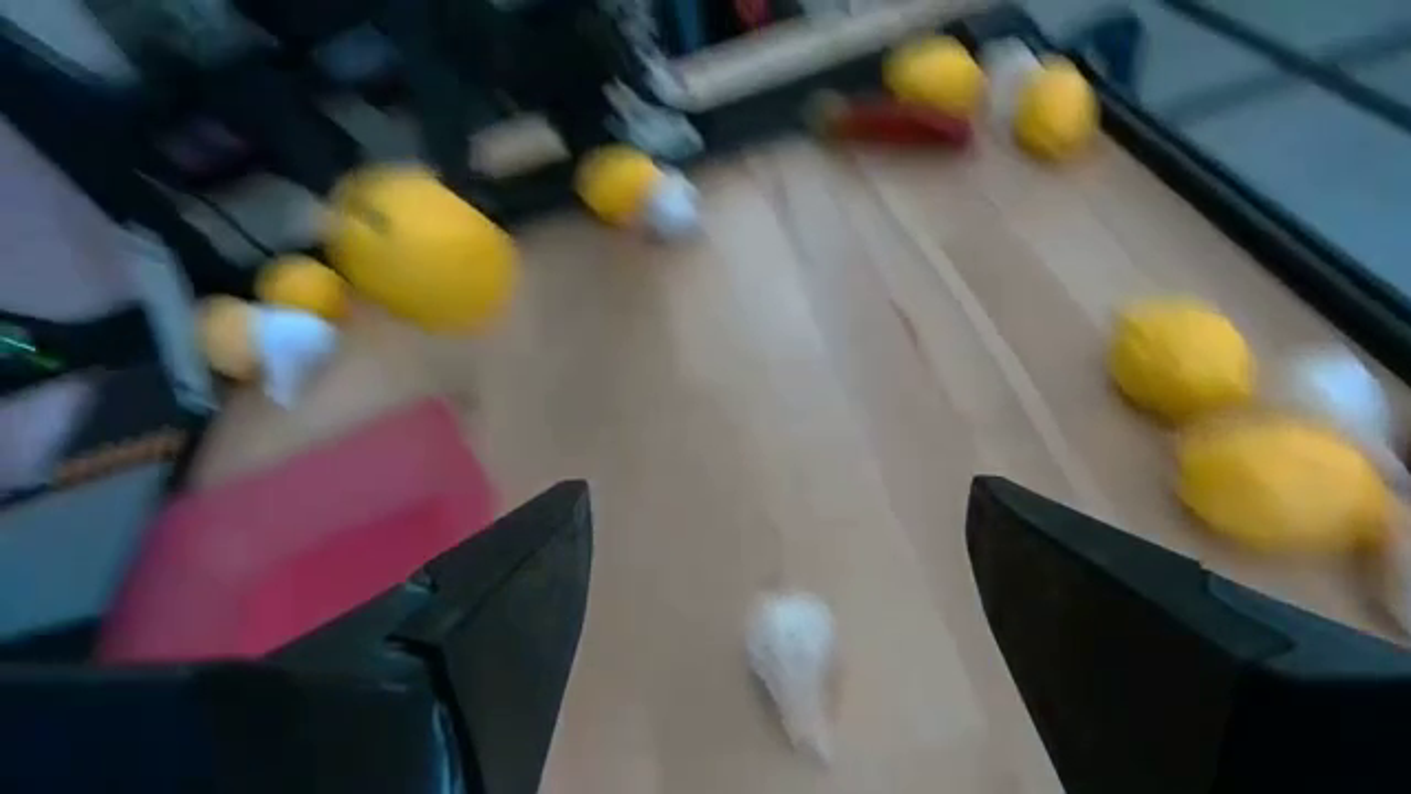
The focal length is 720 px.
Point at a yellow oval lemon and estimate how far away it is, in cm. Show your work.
Location: (424, 254)
Endpoints: (377, 304), (458, 199)
Span in the image = √((458 − 377)² + (304 − 199)²) = 133 px
Actual span ≈ 4.4 cm
Depth = focal length × actual span / span in the image = 720 × 4.4 / 133 = 23.8 cm
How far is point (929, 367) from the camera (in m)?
0.415
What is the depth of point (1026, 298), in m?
0.428
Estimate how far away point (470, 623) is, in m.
0.067
